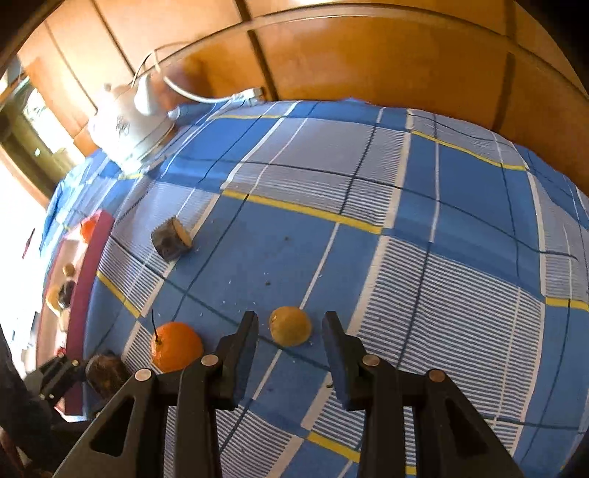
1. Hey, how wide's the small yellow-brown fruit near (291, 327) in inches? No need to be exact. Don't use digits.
one inch
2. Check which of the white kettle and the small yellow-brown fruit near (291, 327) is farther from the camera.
the white kettle
